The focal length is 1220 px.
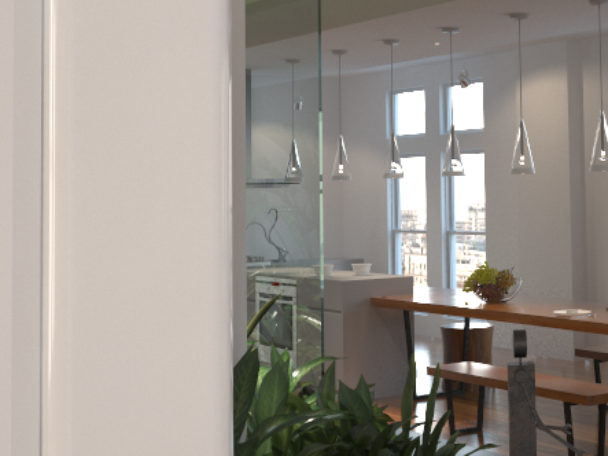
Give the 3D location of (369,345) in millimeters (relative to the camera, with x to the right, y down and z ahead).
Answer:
(467, 819, 8660)

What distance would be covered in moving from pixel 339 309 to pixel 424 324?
3825 millimetres

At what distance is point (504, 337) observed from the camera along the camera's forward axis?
11.1 m

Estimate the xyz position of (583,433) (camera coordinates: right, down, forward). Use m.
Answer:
(1.65, 1.21, 7.17)

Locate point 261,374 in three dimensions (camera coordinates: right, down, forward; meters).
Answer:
(-0.14, 0.50, 4.29)

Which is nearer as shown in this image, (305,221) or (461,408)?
(305,221)

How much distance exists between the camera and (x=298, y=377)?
4597 mm

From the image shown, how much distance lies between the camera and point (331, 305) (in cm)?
868

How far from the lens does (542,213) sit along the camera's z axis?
1041 cm

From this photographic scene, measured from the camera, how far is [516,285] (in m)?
7.88

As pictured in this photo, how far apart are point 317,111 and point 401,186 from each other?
26.3 ft

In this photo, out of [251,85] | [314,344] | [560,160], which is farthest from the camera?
[560,160]

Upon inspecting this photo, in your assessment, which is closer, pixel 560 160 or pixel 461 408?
pixel 461 408

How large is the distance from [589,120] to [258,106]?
5.45 m

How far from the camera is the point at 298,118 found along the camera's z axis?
16.2 feet

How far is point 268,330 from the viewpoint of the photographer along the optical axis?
205 inches

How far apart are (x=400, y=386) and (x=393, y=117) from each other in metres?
4.59

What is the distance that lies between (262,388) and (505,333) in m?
7.37

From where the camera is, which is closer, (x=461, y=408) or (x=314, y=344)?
(x=314, y=344)

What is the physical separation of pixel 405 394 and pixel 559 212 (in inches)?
250

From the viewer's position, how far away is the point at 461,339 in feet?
29.0

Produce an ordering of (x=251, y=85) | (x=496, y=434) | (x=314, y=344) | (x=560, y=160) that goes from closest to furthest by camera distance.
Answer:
1. (x=314, y=344)
2. (x=251, y=85)
3. (x=496, y=434)
4. (x=560, y=160)

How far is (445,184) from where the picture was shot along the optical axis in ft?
39.3
